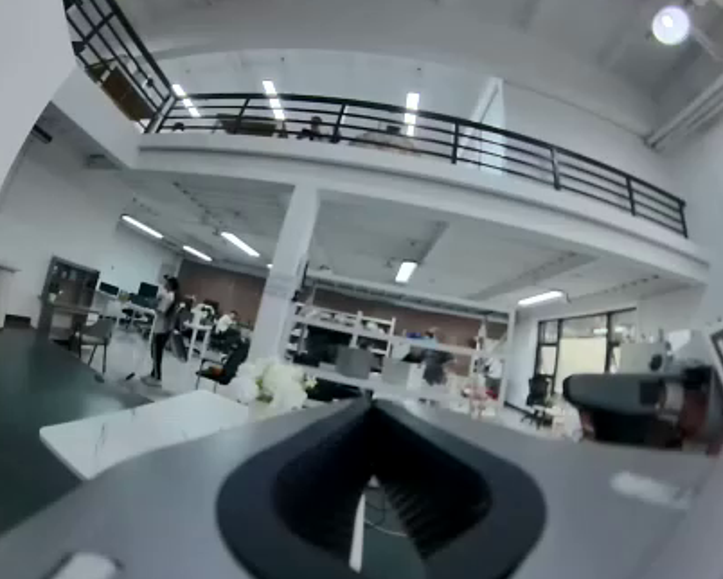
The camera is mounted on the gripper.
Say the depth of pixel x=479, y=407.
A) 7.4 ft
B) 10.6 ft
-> A) 7.4 ft
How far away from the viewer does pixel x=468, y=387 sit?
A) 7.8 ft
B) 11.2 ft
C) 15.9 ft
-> A) 7.8 ft
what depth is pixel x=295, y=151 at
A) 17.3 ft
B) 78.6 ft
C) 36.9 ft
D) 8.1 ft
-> D) 8.1 ft
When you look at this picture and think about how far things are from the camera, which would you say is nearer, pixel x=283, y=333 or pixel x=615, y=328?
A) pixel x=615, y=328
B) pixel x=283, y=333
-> B) pixel x=283, y=333
